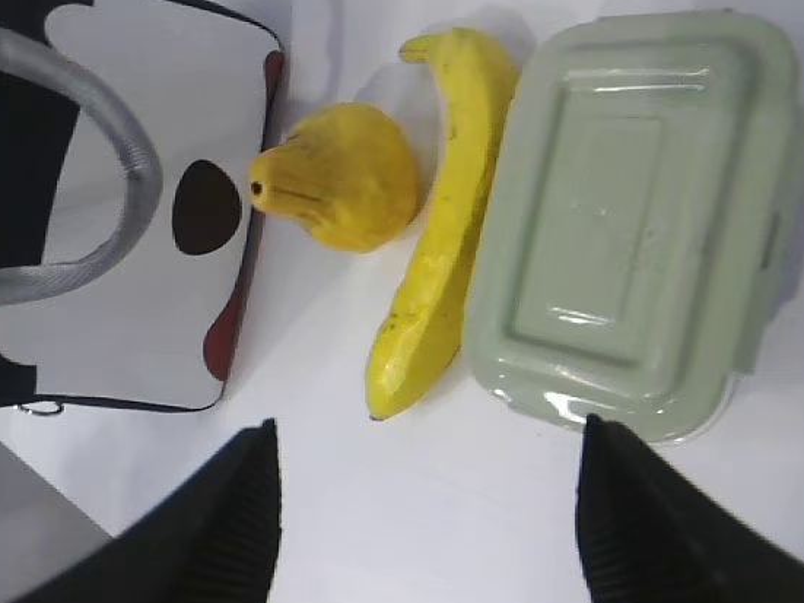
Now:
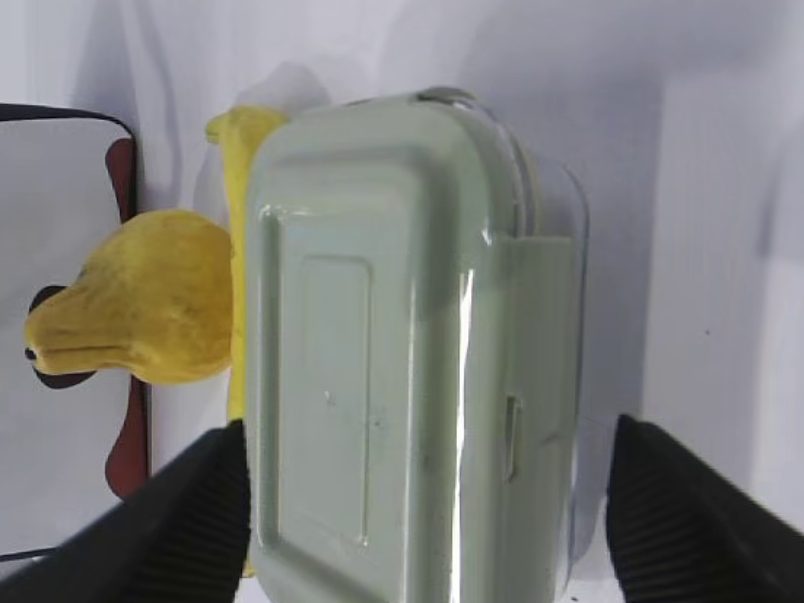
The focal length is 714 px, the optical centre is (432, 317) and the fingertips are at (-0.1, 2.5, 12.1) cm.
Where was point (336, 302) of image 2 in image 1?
[625, 148]
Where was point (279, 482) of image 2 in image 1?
[523, 292]
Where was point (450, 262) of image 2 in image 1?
[748, 115]
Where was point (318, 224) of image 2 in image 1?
[617, 91]
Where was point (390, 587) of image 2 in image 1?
[642, 348]
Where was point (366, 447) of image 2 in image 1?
[635, 251]
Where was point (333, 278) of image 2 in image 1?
[624, 130]
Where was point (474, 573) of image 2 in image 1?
[731, 327]
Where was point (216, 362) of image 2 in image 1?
[383, 236]
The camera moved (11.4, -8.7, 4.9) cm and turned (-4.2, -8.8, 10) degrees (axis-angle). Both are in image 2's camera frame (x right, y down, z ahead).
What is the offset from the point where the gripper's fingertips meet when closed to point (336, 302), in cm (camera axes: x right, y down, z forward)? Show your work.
Match in image 1: (625, 148)
Lens distortion: small
Without the rotation = (625, 148) rotated by (4.2, 8.8, -10) degrees = (714, 37)
Shift in x = 714 - 336 = 378 px
Pixels from centre = 714 - 432 = 282 px
Depth = (focal length × move right - pixels from centre × move ahead) / shift = (714 × 11.4 - 282 × 4.9) / 378 = (8139.6 - 1381.8) / 378 = 6757.8 / 378 = 17.9 cm
Right of the camera = (x - centre x) × depth / focal length = (336 - 432) × 17.9 / 714 = -2.4 cm
Down from the camera = (y - centre y) × depth / focal length = (302 - 317) × 17.9 / 714 = -0.4 cm
From the fingertips = (right, down, depth) - fingertips = (-2.4, -0.4, 17.9) - (-0.1, 2.5, 12.1) = (-2.3, -2.9, 5.8) cm
Would closing now pinch that exact spot? no
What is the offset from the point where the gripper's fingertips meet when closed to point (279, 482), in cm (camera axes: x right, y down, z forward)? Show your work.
Match in image 1: (523, 292)
Lens distortion: small
Without the rotation = (523, 292) rotated by (4.2, 8.8, -10) degrees = (627, 212)
Shift in x = 627 - 279 = 348 px
Pixels from centre = 627 - 432 = 195 px
Depth = (focal length × move right - pixels from centre × move ahead) / shift = (714 × 11.4 - 195 × 4.9) / 348 = (8139.6 - 955.5) / 348 = 7184.1 / 348 = 20.6 cm
Right of the camera = (x - centre x) × depth / focal length = (279 - 432) × 20.6 / 714 = -4.4 cm
Down from the camera = (y - centre y) × depth / focal length = (482 - 317) × 20.6 / 714 = 4.8 cm
From the fingertips = (right, down, depth) - fingertips = (-4.4, 4.8, 20.6) - (-0.1, 2.5, 12.1) = (-4.3, 2.3, 8.5) cm
Would closing now pinch that exact spot? no
